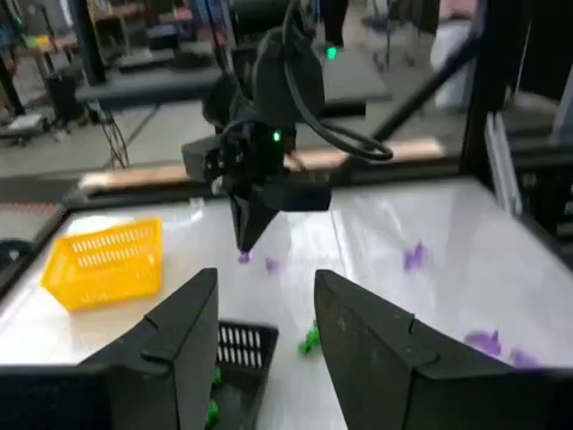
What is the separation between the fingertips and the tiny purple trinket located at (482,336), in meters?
0.37 meters.
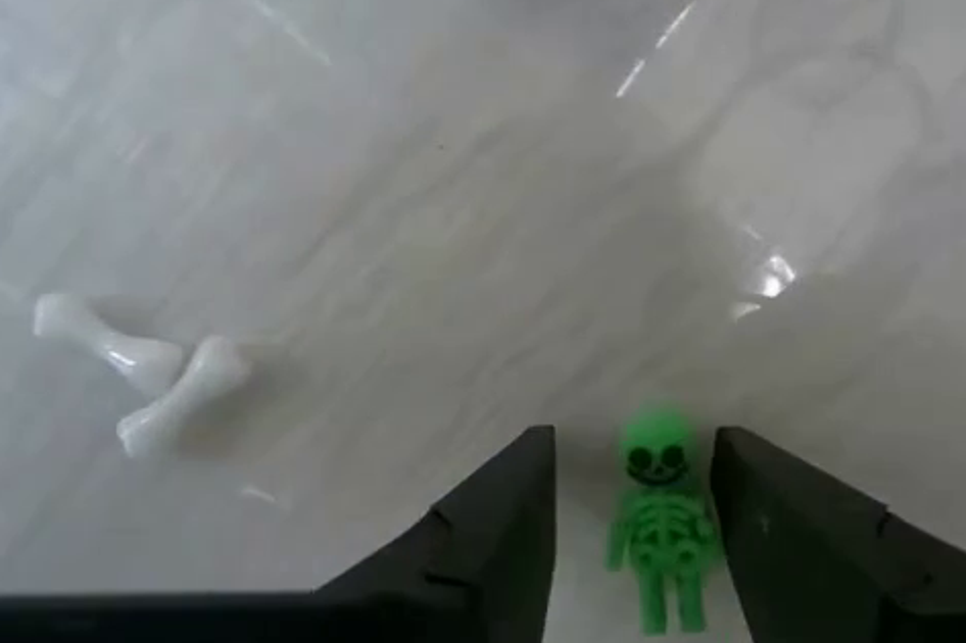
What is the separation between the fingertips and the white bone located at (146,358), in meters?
0.08 meters.
